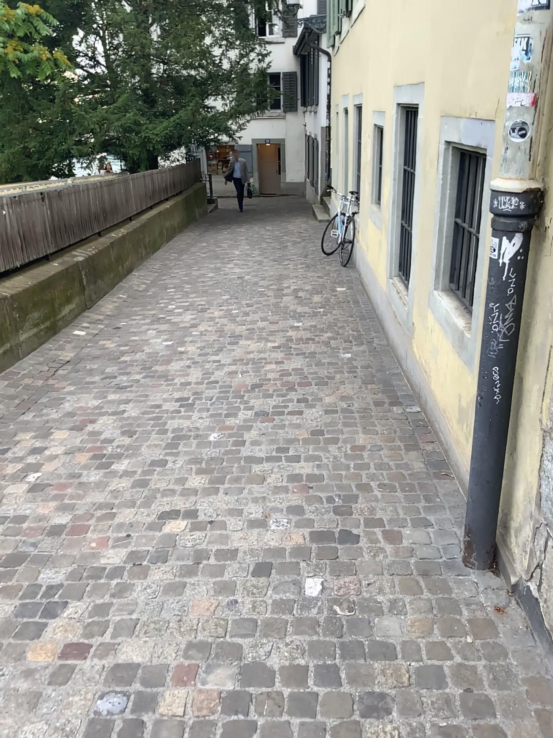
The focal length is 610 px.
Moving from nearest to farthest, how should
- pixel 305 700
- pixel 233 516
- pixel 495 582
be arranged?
pixel 305 700 → pixel 495 582 → pixel 233 516

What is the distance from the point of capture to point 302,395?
4039 mm

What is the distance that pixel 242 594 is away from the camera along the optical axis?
7.31 feet

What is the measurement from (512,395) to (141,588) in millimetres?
1502

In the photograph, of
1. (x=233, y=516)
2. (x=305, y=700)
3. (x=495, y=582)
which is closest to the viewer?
(x=305, y=700)

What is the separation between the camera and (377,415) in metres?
3.65

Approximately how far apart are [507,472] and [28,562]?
6.19 feet

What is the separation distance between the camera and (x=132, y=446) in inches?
135

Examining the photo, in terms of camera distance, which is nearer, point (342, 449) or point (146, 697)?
point (146, 697)

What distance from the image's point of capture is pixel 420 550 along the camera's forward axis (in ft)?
7.85

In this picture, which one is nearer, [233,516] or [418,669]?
[418,669]

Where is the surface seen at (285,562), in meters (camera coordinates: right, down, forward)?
(0.04, 0.78, 2.38)

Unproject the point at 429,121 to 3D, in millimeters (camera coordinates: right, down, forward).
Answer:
(863, -1344, 3447)

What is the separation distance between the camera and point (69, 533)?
265 cm

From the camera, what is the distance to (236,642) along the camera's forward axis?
2.00m

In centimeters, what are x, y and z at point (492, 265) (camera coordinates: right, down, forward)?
(67, -29, 189)

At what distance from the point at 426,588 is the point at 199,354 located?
3.14 m

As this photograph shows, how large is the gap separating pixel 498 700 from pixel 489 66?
2245 mm

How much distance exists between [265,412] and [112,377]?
1.37 metres

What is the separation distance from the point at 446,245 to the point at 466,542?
1.67m

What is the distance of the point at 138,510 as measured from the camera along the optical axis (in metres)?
2.80

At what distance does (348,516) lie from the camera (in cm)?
265
